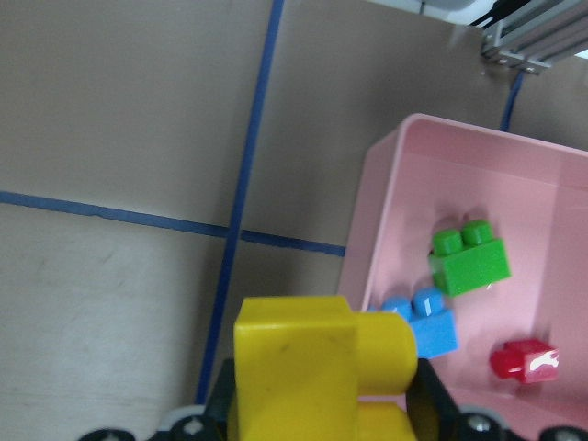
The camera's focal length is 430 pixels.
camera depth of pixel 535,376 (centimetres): 41.2
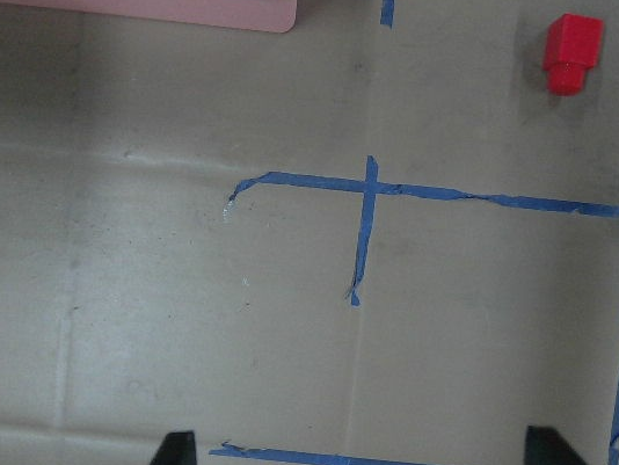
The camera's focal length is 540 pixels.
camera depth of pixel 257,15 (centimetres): 40.7
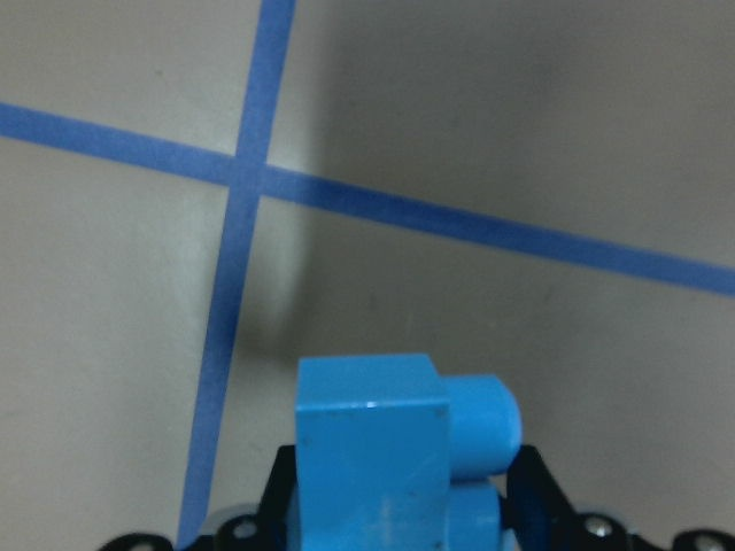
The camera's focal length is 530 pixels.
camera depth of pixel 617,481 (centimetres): 21.3
